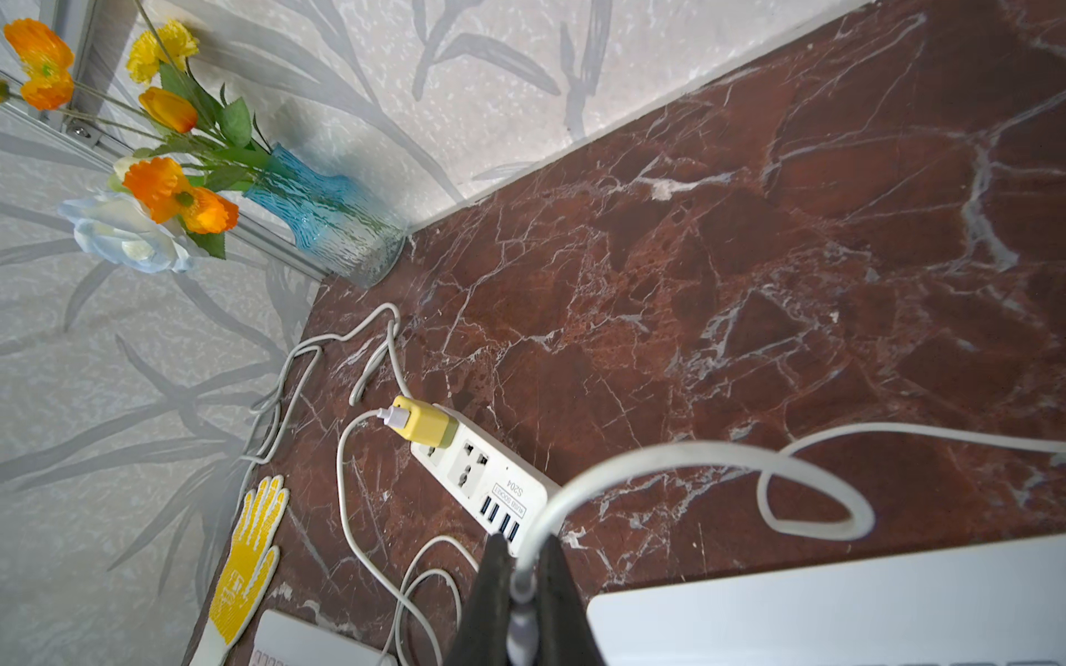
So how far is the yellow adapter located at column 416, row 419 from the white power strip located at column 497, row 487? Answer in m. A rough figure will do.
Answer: The distance is about 0.08 m.
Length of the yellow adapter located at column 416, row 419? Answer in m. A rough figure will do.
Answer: About 0.07 m.
